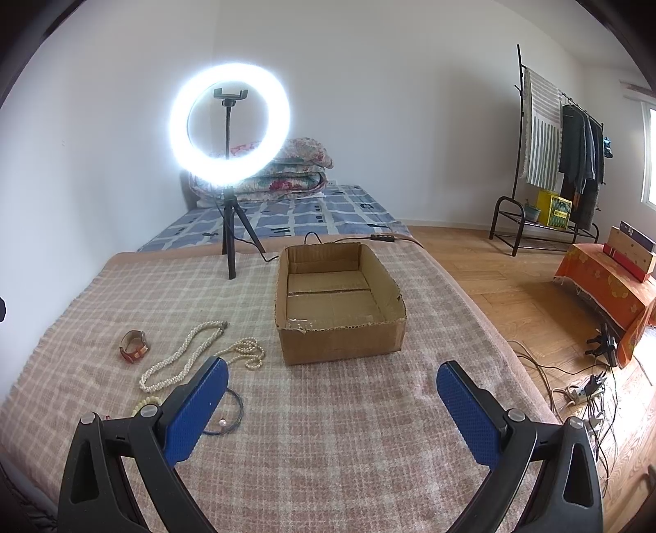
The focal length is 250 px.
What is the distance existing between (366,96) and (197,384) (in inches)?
72.46

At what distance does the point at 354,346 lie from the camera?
0.306 meters

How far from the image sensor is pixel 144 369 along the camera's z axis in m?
0.287

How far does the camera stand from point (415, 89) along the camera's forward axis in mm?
1301

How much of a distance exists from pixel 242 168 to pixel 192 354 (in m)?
0.369

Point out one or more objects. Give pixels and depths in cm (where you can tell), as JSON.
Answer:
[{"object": "watch", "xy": [134, 347], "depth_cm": 32.1}, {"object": "box", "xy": [340, 303], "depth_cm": 43.1}, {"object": "clothes rack", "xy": [562, 163]}]

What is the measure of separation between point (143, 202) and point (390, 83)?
164.8cm

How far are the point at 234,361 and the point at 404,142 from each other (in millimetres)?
1765

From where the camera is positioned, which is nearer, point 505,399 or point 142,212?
point 505,399

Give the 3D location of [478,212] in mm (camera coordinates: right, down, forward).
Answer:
(1253, -619, 1811)

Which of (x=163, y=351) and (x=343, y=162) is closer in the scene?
(x=163, y=351)

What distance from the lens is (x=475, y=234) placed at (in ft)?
5.820

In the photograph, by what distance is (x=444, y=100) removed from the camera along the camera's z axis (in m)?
1.334

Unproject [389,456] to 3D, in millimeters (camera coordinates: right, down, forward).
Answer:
(60, 173, 209)

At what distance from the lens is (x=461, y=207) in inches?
70.64

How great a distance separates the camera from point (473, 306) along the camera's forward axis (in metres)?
0.419

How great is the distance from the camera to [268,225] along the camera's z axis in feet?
2.888

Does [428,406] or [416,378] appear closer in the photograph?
[428,406]
